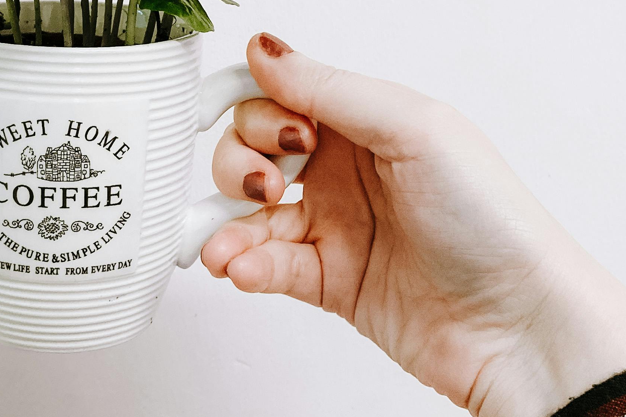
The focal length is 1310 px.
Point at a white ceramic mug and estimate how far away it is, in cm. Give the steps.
Location: (70, 176)
Edges: (48, 347), (57, 5)
Apparent span = sqrt((57 - 48)**2 + (347 - 5)**2) = 342 px
Actual span ~ 10.6 cm
Distance from the camera = focal length * actual span / apparent span = 1310 * 10.6 / 342 = 40.6 cm
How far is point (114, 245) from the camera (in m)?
0.414
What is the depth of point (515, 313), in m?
0.472
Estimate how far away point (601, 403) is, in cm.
43.0
